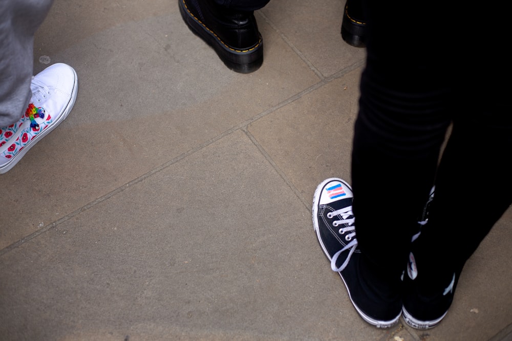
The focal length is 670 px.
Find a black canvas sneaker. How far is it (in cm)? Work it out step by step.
Pixel: (350, 255)
Edge pixels: (319, 185), (385, 327)
Size in the image = √((385 - 319)² + (327 - 185)²) = 157 px
Real size ≈ 25.0 cm
Distance from the camera = focal length × real size / size in the image = 670 × 25.0 / 157 = 106.7 cm
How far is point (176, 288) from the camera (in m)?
1.074
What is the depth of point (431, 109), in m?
0.755
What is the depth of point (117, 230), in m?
1.134
